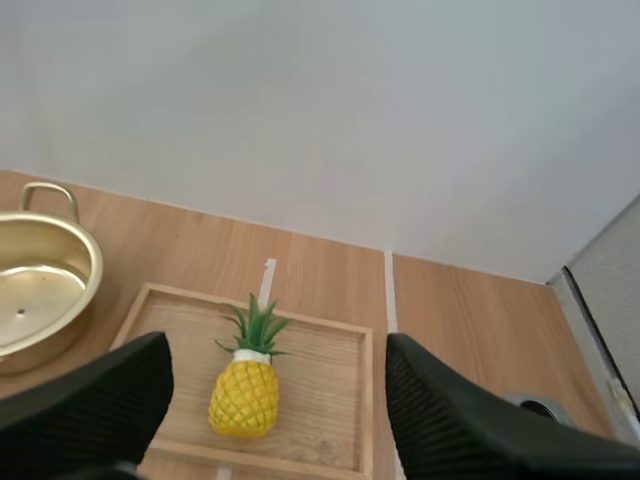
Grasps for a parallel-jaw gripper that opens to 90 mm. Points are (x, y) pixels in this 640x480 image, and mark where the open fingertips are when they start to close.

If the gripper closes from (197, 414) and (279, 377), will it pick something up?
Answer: Yes

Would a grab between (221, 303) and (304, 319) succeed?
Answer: No

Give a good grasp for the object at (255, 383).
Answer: [[211, 368], [286, 378]]

